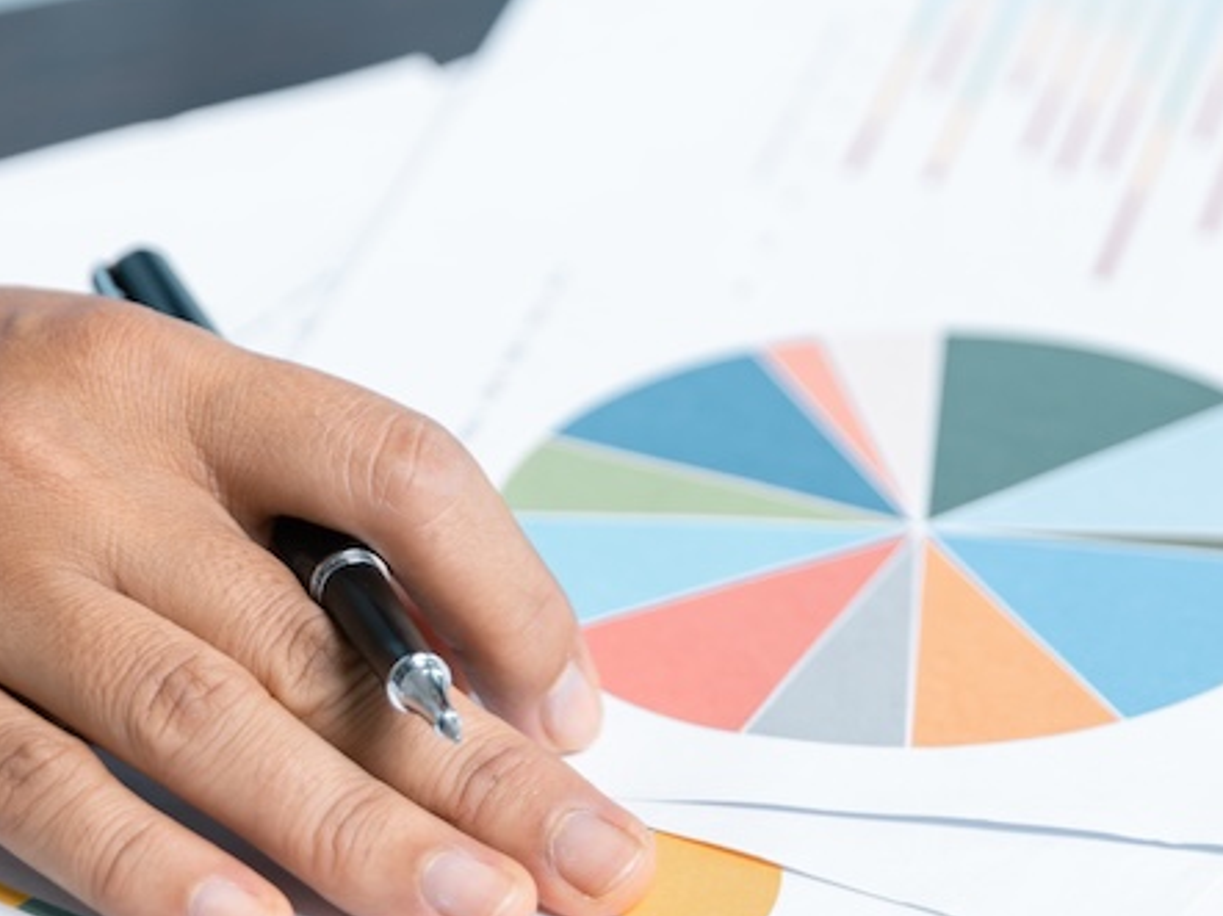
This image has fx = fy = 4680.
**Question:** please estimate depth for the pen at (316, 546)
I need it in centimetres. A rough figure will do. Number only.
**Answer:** 69

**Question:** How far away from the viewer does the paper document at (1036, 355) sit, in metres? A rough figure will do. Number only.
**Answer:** 0.80

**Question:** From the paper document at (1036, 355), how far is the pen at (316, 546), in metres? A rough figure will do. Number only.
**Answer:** 0.16

